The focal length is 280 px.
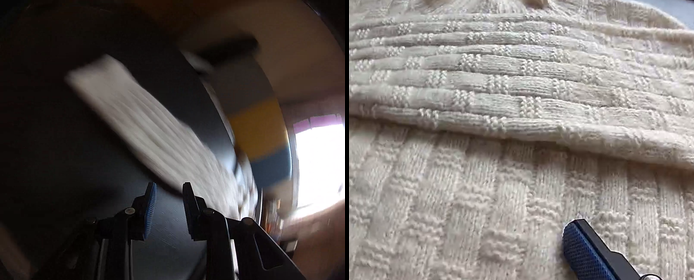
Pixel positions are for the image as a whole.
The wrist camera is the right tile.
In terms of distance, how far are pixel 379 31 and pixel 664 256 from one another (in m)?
0.238

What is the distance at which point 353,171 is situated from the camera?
0.122m

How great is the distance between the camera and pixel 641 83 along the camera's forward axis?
16.7 cm

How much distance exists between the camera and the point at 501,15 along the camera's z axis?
7.92 inches

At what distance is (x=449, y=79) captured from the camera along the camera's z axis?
15.8cm

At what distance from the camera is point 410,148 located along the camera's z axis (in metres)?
0.135

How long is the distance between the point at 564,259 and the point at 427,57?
0.144 meters

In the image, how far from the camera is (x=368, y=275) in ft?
0.306

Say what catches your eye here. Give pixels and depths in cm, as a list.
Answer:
- cream knitted sweater [445, 164]: 13.0 cm

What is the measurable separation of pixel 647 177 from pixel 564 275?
6.6 centimetres

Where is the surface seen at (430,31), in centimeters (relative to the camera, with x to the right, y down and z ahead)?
(-6.5, -8.1, 18.9)

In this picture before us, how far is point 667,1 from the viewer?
0.964ft

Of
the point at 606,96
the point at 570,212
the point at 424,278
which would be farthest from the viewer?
the point at 606,96

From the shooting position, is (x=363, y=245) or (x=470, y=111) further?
(x=470, y=111)

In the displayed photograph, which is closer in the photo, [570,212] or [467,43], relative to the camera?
[570,212]

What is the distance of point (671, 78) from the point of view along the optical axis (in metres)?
0.172

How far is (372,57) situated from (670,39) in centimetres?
23.5

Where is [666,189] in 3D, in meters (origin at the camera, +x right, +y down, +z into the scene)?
(0.078, 0.025, 0.132)
